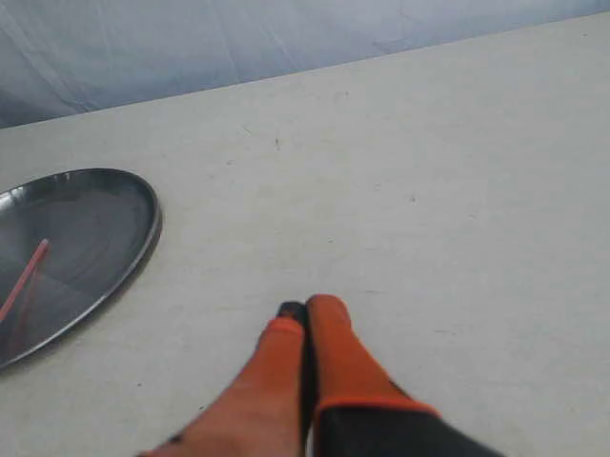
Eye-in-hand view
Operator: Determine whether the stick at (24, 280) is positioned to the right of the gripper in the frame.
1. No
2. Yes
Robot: 1
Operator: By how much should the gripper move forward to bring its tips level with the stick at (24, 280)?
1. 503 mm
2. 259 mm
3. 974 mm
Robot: 2
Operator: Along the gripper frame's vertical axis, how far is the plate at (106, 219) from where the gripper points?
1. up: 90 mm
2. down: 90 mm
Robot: 2
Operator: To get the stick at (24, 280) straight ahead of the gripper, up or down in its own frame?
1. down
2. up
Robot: 1
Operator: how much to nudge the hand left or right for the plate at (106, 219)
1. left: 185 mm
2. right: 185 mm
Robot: 1
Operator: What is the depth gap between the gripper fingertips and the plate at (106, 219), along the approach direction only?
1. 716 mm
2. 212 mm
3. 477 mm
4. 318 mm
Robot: 4
